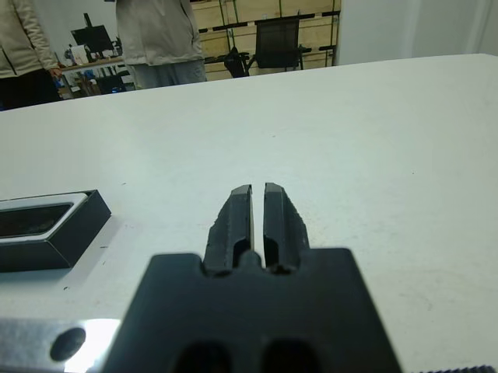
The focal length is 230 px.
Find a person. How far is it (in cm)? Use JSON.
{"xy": [152, 35], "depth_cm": 110.7}
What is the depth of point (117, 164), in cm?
23.8
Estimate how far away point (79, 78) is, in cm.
357.5
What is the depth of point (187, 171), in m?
0.209
